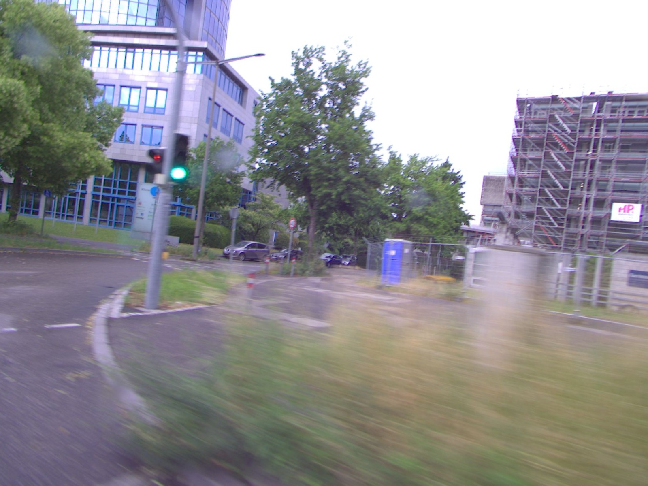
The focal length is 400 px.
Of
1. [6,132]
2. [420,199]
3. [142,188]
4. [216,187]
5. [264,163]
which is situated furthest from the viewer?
[142,188]

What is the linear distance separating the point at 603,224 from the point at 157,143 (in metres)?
52.0

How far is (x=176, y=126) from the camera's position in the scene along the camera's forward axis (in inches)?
299

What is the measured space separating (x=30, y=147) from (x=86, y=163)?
2.37m

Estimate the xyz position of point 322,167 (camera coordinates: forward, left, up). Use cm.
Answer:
(1946, 7, 352)

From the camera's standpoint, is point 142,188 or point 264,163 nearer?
point 264,163

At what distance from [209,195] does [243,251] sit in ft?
18.2

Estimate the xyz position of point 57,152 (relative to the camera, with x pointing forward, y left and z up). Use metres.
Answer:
(14.96, 9.49, 3.11)

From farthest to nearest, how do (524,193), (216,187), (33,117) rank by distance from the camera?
(524,193), (216,187), (33,117)

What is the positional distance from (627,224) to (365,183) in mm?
40014

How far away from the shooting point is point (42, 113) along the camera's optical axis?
15.6 m

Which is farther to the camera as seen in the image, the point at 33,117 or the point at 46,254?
the point at 46,254

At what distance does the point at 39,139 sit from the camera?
15.2 m

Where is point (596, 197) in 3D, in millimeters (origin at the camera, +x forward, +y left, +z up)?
(44076, -31085, 5016)

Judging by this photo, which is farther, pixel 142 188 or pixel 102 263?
pixel 142 188

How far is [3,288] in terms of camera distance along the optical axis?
8581mm

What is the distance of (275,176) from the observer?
23.0 meters

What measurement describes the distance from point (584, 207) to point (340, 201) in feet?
131

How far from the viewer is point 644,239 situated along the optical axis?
1678 inches

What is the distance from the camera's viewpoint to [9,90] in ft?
39.1

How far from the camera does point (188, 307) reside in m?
8.13

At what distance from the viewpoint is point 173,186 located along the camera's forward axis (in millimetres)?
7469

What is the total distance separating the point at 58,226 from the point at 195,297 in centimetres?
3546
